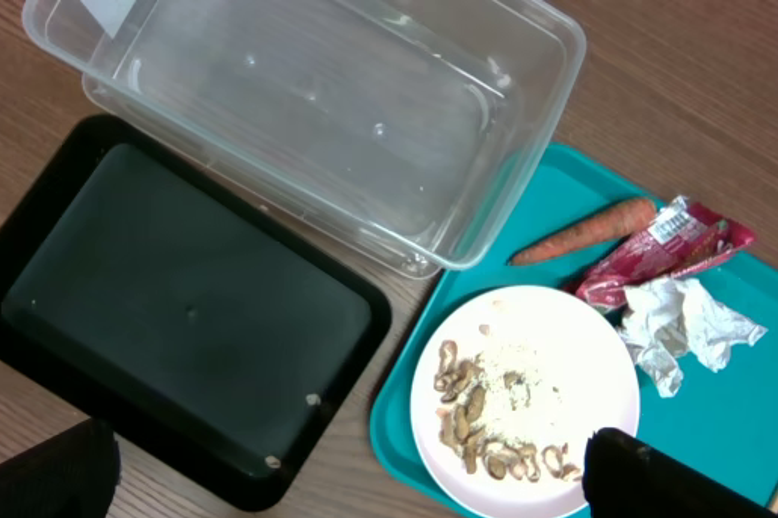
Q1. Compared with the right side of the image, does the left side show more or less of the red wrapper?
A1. Less.

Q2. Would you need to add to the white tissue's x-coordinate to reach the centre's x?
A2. No.

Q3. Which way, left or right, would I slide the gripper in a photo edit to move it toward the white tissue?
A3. Right.

